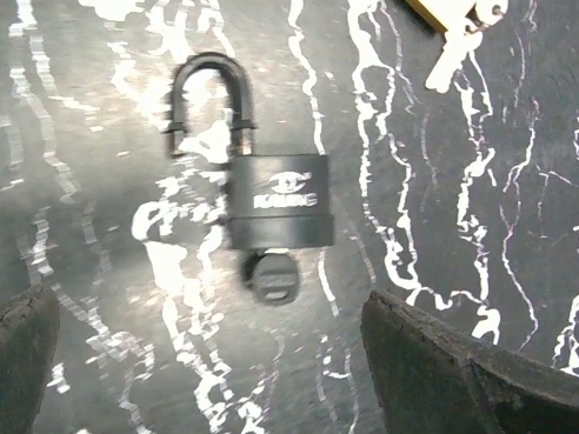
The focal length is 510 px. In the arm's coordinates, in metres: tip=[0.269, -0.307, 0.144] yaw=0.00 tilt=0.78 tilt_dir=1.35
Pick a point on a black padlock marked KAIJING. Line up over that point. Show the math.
Black padlock marked KAIJING: pixel (279, 218)
Going straight down, the gripper lands at: (161, 246)
Offset right in the image: about 0.056 m
Offset up in the image: about 0.016 m
Image right, in the arm's axes = (cos(yaw), sin(yaw)) = (cos(0.00), sin(0.00)) = (1.000, 0.000)
Image up, in the arm's axes = (-sin(yaw), cos(yaw)) = (0.000, 1.000)
Move = offset right * image right + offset up * image up = 0.056 * (1.000, 0.000) + 0.016 * (0.000, 1.000) = (0.056, 0.016) m
Target = tip + move = (0.269, -0.307) + (0.056, 0.016) = (0.325, -0.291) m
Length of the move = sqrt(0.056^2 + 0.016^2) = 0.058 m
Lined up already (within 0.02 m)? 0.058 >= 0.02, so no
